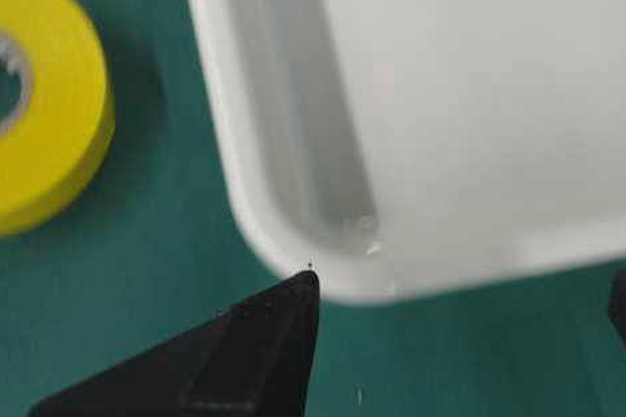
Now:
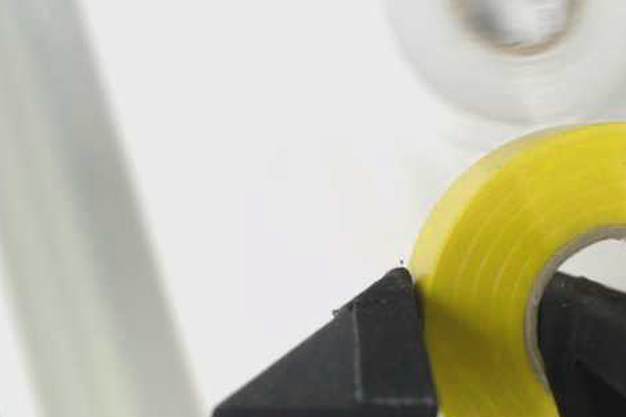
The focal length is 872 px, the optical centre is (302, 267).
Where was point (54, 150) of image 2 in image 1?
out of view
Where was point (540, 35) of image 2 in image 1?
out of view
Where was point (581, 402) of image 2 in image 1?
on the gripper
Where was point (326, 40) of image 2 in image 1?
out of view
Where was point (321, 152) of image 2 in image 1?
out of view
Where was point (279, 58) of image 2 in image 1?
out of view
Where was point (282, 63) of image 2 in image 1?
out of view
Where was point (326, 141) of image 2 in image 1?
out of view
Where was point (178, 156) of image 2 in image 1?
out of view
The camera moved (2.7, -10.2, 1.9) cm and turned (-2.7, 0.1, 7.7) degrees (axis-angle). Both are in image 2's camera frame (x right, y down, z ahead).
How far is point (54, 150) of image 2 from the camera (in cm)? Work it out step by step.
Match in image 1: out of view, so can't triangulate
Depth by eye ≈ 24.0 cm
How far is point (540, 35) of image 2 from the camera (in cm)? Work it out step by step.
Match in image 1: out of view, so can't triangulate
Depth by eye ≈ 24.8 cm
